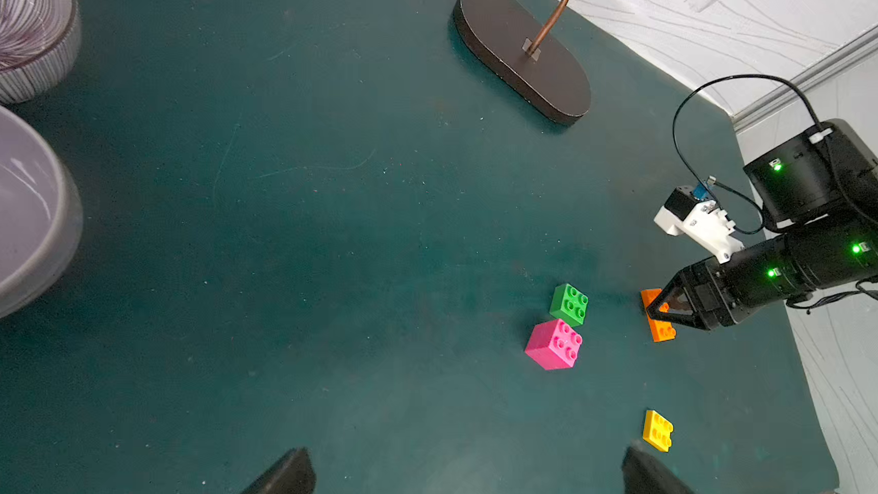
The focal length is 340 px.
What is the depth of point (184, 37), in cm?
26.9
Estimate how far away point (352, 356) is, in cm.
26.3
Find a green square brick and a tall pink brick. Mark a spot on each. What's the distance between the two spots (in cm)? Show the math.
Green square brick: at (569, 305), depth ≈ 35.2 cm
Tall pink brick: at (555, 342), depth ≈ 31.0 cm
Gap in the image plane ≈ 3.7 cm
Depth gap = 35.2 - 31.0 = 4.2 cm
Straight-line distance = sqrt(gap in the image plane^2 + depth gap^2) = sqrt(3.7^2 + 4.2^2) = 5.6 cm
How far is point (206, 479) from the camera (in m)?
0.207
